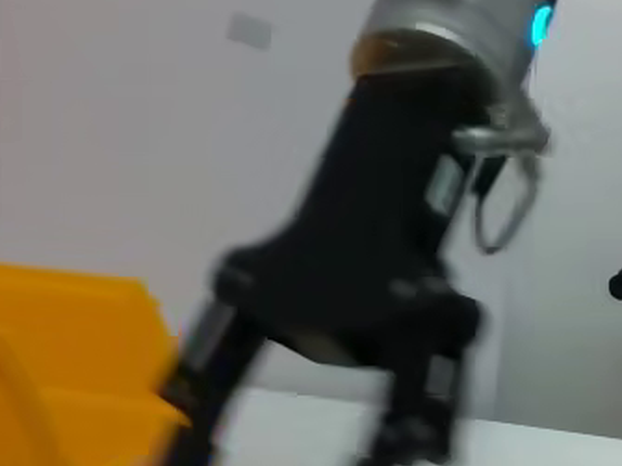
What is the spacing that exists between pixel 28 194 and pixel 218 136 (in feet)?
0.53

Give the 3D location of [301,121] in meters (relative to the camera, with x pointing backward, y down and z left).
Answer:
(-0.844, -0.082, 0.007)

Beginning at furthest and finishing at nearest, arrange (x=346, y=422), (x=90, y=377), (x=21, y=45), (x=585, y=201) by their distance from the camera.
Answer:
1. (x=585, y=201)
2. (x=21, y=45)
3. (x=346, y=422)
4. (x=90, y=377)

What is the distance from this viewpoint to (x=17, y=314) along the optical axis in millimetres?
563

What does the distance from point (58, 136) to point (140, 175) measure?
71 mm

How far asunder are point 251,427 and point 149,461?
0.828ft

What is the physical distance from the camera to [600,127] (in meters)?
2.72

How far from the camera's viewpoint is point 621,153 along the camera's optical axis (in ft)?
8.91

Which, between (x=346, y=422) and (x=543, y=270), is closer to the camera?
(x=346, y=422)

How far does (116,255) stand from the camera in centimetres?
88.7

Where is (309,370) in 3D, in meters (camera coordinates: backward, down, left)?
(-0.859, 0.105, 0.002)

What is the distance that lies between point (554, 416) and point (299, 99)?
2.15 metres

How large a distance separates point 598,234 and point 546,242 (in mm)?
125

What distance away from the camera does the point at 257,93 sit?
2.788ft

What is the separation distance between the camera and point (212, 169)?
863mm

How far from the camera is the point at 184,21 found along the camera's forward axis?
2.807 ft

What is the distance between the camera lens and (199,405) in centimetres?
37.3

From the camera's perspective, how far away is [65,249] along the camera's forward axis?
0.90 metres

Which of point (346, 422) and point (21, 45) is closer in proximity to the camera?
point (346, 422)

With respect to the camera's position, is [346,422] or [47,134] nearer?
[346,422]

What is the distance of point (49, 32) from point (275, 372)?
1.014 ft

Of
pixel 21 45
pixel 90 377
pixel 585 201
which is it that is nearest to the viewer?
pixel 90 377

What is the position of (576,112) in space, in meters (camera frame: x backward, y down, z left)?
(-2.732, -0.289, -0.637)
